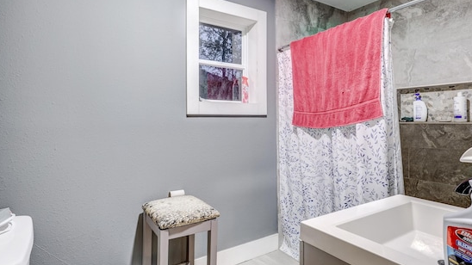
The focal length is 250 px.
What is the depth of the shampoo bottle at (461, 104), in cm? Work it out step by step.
Opposite edges: (460, 91), (460, 121)
Real size ≈ 20.5 cm
Size in the image = 121 - 91 = 30 px
Depth = focal length · real size / size in the image = 250 · 20.5 / 30 = 170.8 cm
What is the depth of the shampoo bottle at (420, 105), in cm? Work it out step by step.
Opposite edges: (418, 92), (417, 122)
Real size ≈ 22.9 cm
Size in the image = √((418 - 417)² + (122 - 92)²) = 30 px
Depth = focal length · real size / size in the image = 250 · 22.9 / 30 = 190.8 cm
